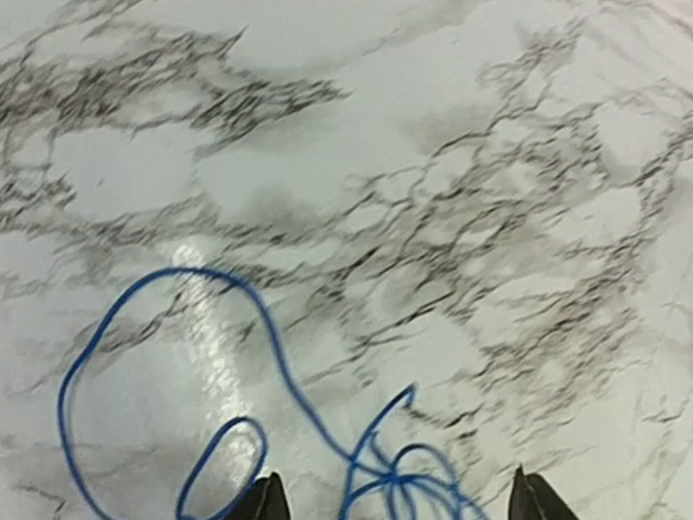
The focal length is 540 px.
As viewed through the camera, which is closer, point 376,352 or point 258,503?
point 258,503

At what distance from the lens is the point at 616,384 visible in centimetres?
20.7

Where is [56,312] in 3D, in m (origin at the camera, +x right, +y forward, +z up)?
(-0.096, 0.162, -0.019)

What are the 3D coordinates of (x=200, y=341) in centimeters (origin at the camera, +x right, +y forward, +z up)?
(-4.8, 17.2, -2.7)

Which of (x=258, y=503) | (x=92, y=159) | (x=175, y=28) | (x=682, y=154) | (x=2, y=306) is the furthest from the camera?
(x=682, y=154)

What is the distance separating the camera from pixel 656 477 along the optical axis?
0.193 metres

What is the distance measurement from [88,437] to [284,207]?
0.349ft

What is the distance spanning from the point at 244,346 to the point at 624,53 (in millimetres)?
307

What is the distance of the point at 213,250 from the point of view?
0.609ft

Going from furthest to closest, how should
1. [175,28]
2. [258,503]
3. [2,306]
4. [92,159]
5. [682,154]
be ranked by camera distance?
1. [682,154]
2. [175,28]
3. [92,159]
4. [2,306]
5. [258,503]

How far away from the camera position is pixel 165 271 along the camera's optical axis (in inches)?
6.99

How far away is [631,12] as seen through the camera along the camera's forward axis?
13.46 inches

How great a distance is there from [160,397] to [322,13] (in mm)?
190

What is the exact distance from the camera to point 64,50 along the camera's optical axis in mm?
200

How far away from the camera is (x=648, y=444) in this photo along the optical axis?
7.84 inches

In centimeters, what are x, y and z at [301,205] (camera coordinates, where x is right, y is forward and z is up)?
(-1.7, 20.2, 2.0)

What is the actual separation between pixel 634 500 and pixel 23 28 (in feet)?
1.091

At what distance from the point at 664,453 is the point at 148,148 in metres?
0.250

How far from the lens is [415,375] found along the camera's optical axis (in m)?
0.187

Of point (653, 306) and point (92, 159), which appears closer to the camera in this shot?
point (92, 159)

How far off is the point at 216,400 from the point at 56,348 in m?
0.055

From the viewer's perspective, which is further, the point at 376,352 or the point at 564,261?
the point at 564,261

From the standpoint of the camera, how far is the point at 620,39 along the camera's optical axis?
0.318 metres
